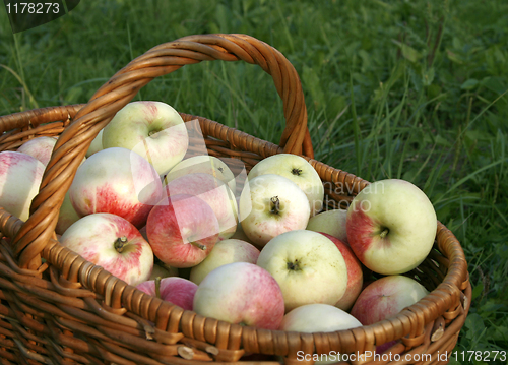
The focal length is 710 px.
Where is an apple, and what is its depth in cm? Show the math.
Position in the image: (391, 226)
Opposite edges: (390, 274), (391, 179)
Apparent size = sqrt((391 - 390)**2 + (274 - 179)**2) = 95 px
Physical size ~ 7.6 cm
Depth = focal length * physical size / apparent size = 710 * 7.6 / 95 = 56.8 cm
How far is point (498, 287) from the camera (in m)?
0.70
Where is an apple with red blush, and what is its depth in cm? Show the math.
Position in the image: (241, 296)
Opposite edges: (197, 288), (283, 304)
Apparent size = sqrt((283 - 197)**2 + (304 - 288)**2) = 87 px
Physical size ~ 6.0 cm
Depth = focal length * physical size / apparent size = 710 * 6.0 / 87 = 49.0 cm
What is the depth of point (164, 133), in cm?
67.6
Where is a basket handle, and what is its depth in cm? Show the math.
Position in the image: (127, 93)
Opposite edges: (13, 243), (275, 50)
Apparent size = sqrt((275 - 13)**2 + (243 - 50)**2) = 325 px
Physical size ~ 22.9 cm
Depth = focal length * physical size / apparent size = 710 * 22.9 / 325 = 50.0 cm
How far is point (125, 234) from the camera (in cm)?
54.2
